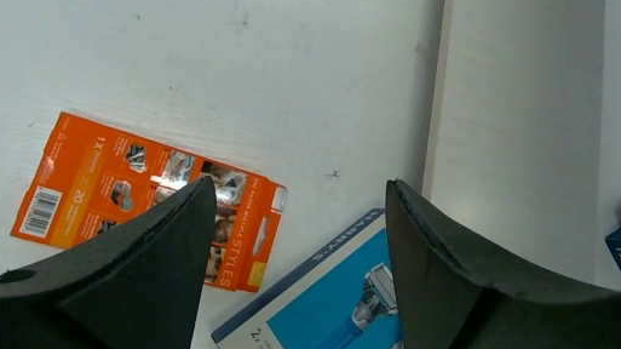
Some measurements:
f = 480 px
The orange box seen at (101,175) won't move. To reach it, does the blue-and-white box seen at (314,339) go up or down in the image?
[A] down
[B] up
B

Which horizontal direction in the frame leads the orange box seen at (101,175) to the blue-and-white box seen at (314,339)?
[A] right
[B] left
A

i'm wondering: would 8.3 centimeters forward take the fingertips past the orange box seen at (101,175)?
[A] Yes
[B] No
B

